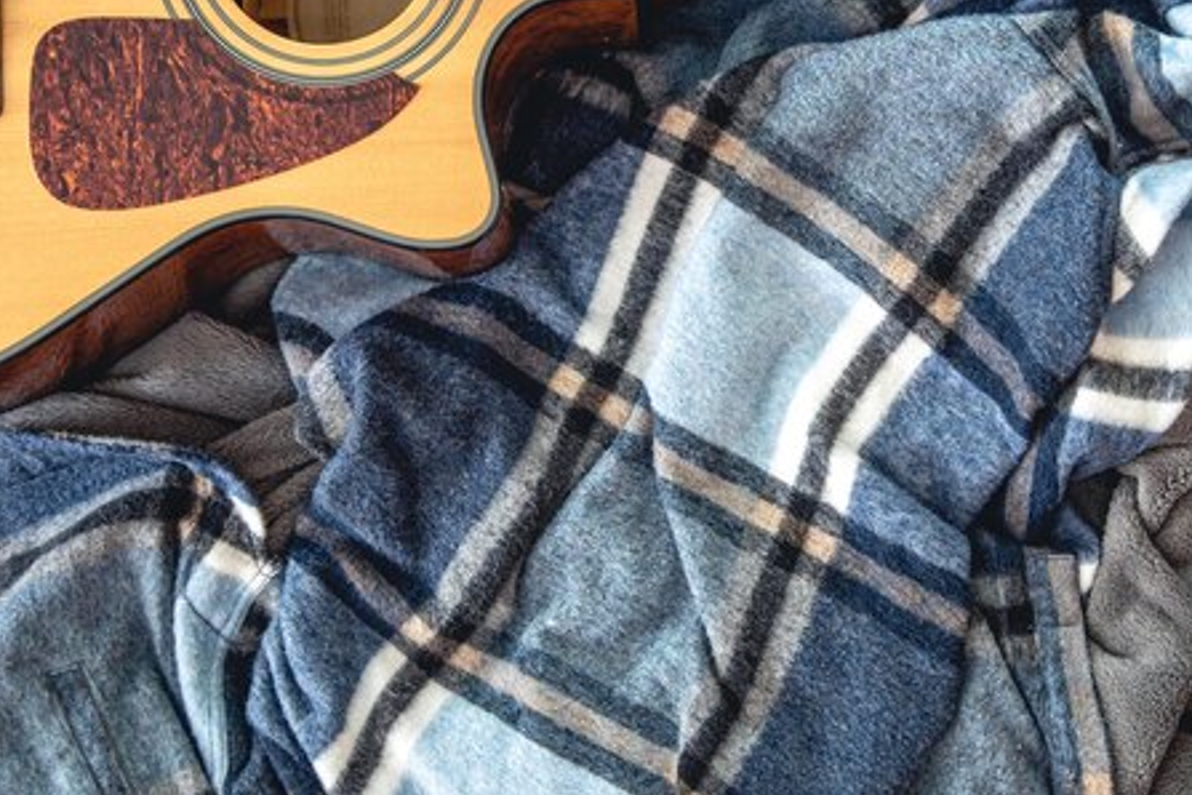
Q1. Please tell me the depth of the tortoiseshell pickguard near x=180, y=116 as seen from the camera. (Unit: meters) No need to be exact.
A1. Roughly 1.06 meters.

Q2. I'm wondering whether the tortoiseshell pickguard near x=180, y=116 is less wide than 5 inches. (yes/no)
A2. yes

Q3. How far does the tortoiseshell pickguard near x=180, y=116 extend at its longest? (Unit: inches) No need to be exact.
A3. I'd say 6 inches.

